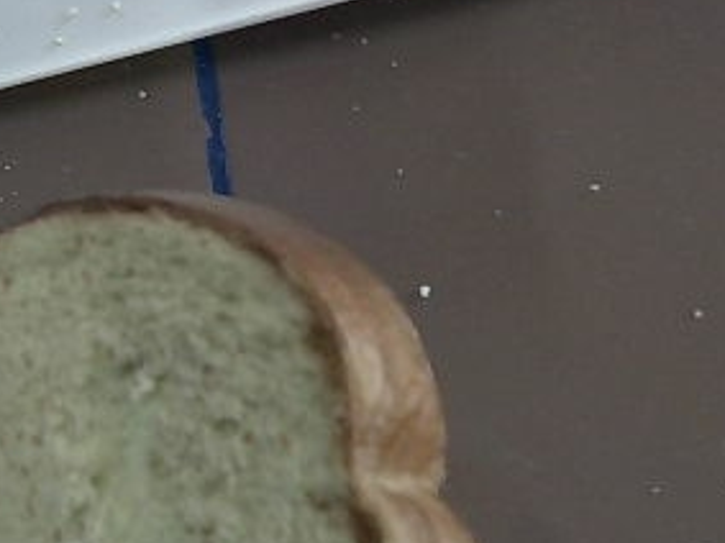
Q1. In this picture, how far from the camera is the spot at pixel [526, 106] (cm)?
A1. Roughly 39.8 cm from the viewpoint.

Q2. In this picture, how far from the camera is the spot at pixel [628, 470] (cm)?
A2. Roughly 39.4 cm from the viewpoint.

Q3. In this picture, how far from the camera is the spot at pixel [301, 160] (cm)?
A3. Roughly 43.4 cm from the viewpoint.

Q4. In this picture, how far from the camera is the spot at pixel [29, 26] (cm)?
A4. Roughly 48.0 cm from the viewpoint.

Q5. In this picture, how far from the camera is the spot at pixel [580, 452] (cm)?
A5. Roughly 40.0 cm from the viewpoint.

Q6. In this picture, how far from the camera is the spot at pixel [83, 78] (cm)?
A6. Roughly 47.2 cm from the viewpoint.

